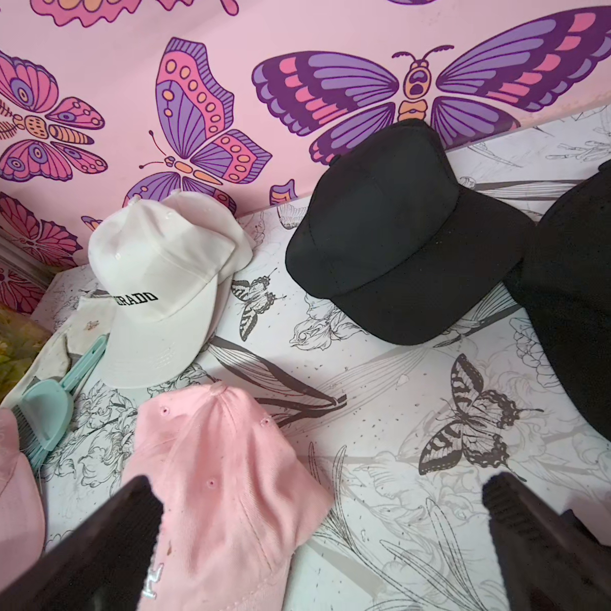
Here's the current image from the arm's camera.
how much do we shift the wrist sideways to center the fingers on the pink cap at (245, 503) Just about 51 millimetres left.
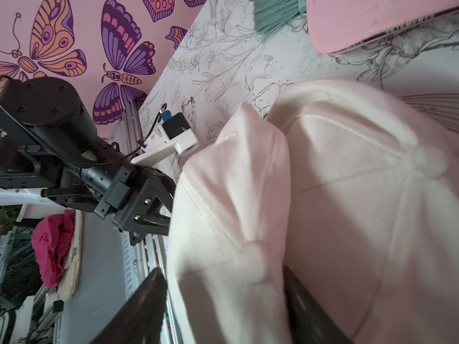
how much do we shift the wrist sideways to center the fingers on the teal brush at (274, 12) Just about 73 millimetres right.
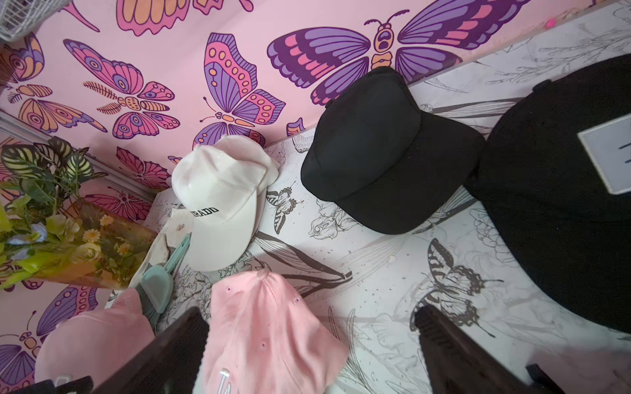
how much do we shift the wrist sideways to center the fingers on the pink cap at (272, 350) Just about 38 millimetres left.
